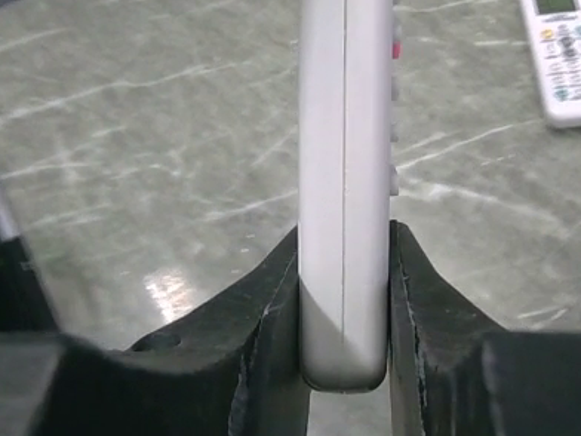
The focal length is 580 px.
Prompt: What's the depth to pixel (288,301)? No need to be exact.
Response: Estimated at 10 centimeters.

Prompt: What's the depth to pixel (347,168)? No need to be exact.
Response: Estimated at 10 centimeters.

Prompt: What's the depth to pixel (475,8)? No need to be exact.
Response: Estimated at 45 centimeters.

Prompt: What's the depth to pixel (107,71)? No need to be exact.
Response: Estimated at 51 centimeters.

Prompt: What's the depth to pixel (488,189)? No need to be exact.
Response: Estimated at 39 centimeters.

